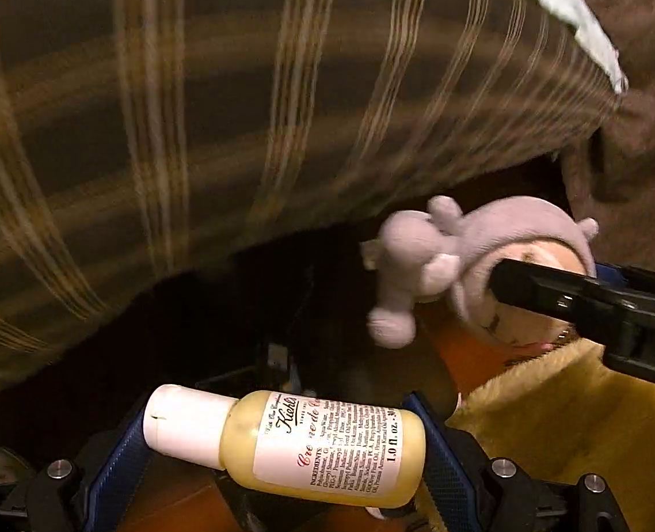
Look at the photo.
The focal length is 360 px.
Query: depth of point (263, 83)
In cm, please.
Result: 8.6 centimetres
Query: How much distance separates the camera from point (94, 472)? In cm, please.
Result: 5.8 centimetres
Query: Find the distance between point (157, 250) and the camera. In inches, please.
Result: 4.4 inches
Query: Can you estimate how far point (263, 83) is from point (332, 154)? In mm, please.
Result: 47 millimetres
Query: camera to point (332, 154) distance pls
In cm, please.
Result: 12.8 centimetres
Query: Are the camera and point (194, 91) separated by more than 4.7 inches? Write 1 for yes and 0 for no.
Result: 0
